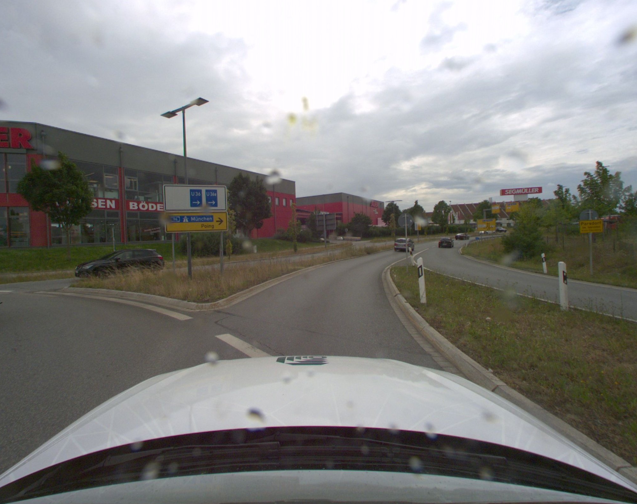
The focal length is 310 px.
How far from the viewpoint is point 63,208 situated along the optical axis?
71.2ft

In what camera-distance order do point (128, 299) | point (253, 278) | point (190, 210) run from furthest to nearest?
point (253, 278) > point (190, 210) > point (128, 299)

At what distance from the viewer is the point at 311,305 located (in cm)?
767

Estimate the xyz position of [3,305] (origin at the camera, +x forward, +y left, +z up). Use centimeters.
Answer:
(532, 582, -98)

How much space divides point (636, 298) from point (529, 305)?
180 inches

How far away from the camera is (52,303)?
8265 mm

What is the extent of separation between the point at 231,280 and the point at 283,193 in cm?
4764

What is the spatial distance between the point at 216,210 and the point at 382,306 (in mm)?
6610

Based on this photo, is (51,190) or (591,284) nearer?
(591,284)

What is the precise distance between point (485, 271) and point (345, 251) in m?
15.2

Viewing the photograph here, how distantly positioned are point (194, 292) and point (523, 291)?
32.1 ft

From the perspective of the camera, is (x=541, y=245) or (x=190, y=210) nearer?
(x=190, y=210)

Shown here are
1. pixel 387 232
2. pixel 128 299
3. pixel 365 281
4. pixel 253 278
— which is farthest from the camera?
pixel 387 232

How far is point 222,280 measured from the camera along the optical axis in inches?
410

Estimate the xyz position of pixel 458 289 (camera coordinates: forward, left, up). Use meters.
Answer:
(9.11, -3.93, -1.02)

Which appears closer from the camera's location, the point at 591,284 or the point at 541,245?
the point at 591,284

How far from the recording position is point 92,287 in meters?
10.8

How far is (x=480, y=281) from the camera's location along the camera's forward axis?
12.3m

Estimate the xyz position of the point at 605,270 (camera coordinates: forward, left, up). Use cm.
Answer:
(1751, -1513, -95)

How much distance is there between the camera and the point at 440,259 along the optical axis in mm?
27460

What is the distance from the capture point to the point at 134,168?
372 inches

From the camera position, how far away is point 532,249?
27171 millimetres

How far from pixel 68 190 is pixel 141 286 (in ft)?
55.8
